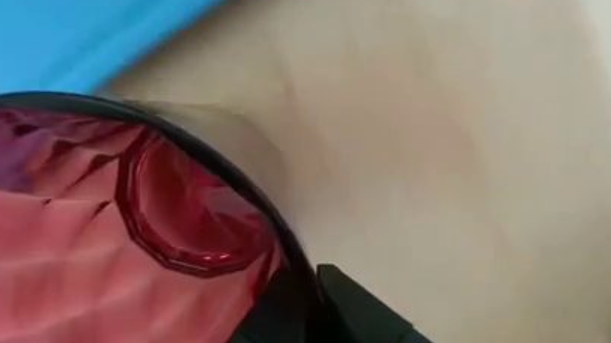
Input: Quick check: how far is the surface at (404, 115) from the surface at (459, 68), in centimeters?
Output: 2
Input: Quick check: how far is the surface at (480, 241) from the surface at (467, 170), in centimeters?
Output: 3
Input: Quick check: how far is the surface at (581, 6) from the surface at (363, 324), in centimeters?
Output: 14
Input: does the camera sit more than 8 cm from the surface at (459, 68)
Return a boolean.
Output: True
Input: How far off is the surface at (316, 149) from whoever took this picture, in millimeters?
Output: 176
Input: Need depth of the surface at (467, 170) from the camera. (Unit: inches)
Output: 7
